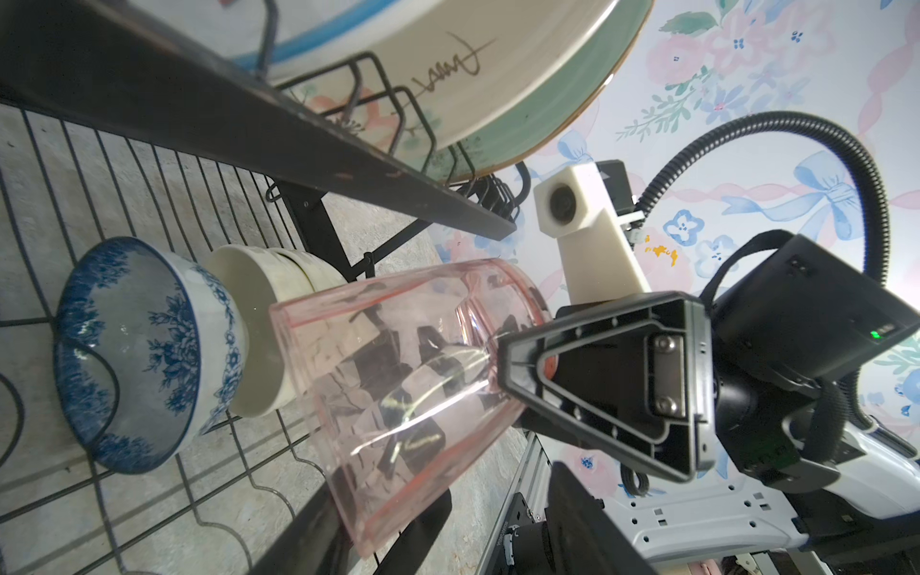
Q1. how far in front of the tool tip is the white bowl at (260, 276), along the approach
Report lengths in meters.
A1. ~0.129m.

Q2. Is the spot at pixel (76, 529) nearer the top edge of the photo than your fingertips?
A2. No.

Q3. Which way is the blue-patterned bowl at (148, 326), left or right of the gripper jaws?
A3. Left.

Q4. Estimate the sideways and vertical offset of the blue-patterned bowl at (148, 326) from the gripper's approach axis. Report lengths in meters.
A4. Left by 0.198m; down by 0.025m.

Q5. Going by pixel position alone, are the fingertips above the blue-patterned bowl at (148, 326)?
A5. No.

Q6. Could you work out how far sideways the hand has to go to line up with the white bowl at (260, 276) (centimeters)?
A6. Left by 12.0cm.

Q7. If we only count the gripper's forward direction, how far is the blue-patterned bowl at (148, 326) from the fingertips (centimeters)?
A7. ~12.3cm.

